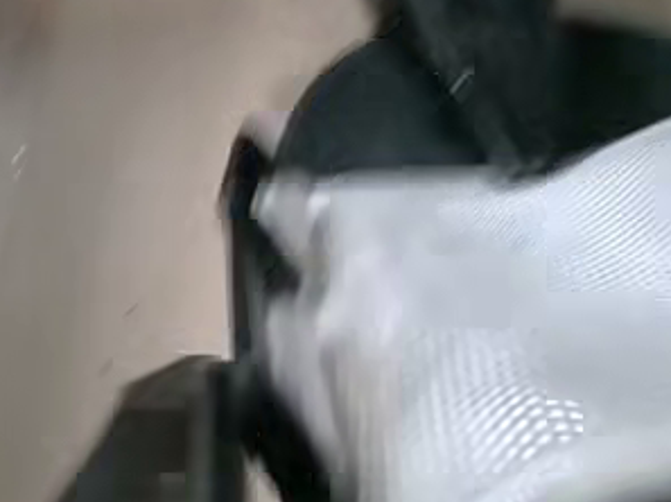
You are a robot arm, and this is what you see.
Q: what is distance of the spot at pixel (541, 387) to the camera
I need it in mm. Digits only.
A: 69
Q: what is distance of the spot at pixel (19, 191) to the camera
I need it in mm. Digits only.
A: 187
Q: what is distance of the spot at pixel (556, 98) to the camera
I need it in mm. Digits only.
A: 138
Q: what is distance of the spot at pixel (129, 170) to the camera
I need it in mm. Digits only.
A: 185
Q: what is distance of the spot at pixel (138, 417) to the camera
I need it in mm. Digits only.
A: 71
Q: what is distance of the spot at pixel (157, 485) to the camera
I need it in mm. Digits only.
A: 61
